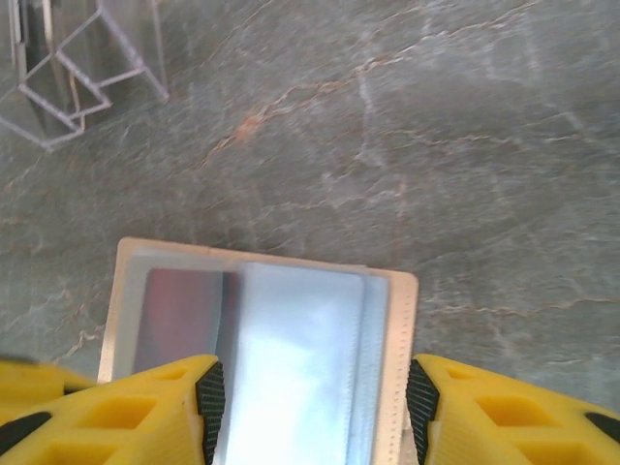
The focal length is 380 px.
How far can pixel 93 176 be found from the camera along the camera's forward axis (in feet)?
0.742

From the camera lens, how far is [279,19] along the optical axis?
195mm

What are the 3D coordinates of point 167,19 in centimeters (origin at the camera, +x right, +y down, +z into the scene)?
(-8.6, -12.3, 22.0)

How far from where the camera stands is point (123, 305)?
0.650ft

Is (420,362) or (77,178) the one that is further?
(77,178)

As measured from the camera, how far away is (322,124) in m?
0.180

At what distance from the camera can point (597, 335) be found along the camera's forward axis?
0.136 metres

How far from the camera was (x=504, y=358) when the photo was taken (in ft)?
0.475

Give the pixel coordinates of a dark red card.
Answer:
(179, 310)

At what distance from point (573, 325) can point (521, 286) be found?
22mm

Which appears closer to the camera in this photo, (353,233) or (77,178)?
(353,233)

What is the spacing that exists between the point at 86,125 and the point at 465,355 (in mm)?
245

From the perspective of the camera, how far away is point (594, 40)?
14.6 cm

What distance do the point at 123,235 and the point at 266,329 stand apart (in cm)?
10.6

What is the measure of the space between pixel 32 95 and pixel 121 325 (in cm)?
12.5

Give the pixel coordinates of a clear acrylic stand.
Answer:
[77, 77]

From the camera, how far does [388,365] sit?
15.4cm

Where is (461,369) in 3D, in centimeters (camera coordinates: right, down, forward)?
(3.1, 3.0, 8.0)

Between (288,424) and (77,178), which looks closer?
(288,424)
